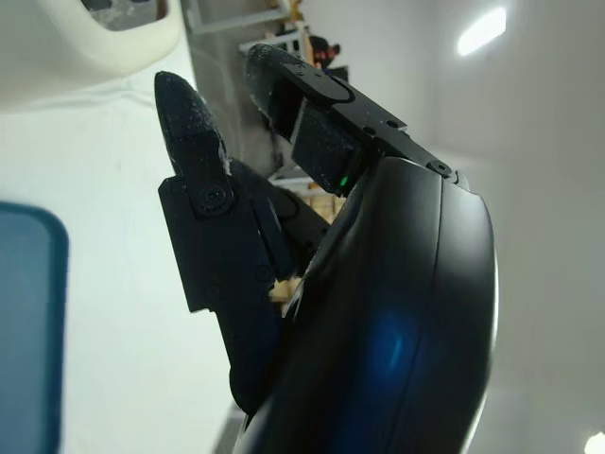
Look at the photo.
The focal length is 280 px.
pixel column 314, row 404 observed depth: 2.0 inches
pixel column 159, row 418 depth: 15.3 inches
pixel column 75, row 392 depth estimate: 10.4 inches
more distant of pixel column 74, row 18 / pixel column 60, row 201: Pixel column 60, row 201
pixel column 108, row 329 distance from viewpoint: 12.1 inches
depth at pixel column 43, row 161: 9.8 inches
